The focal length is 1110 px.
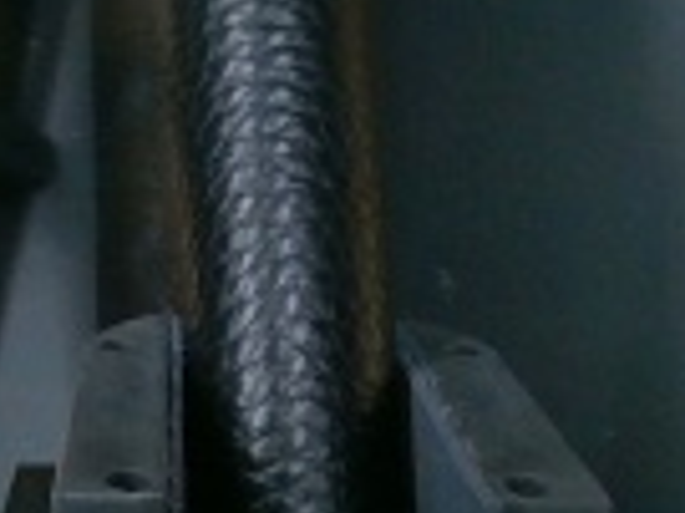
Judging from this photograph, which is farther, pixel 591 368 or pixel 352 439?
pixel 591 368

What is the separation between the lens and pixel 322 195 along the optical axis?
0.10 m

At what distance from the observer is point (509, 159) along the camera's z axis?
170 millimetres

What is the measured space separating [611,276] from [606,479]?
2.8cm

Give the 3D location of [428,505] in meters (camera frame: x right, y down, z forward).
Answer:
(0.007, 0.020, 0.090)

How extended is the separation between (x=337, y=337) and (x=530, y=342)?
0.228ft

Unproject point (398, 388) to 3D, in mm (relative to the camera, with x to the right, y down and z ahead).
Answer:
(5, 12, 102)

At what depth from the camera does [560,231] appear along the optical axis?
164mm

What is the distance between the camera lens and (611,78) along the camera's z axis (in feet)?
0.55

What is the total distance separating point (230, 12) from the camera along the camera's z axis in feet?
0.35

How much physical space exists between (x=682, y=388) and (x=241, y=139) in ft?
0.25

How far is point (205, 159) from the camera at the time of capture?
106 mm

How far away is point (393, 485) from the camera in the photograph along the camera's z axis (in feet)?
0.31

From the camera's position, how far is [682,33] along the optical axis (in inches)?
6.47

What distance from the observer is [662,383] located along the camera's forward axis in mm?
152

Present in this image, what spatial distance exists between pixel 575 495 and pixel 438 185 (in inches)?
3.93

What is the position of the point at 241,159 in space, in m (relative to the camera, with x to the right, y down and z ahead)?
(-0.010, -0.009, 0.103)

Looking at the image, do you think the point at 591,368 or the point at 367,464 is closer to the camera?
the point at 367,464

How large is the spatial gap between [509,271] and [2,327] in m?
0.10
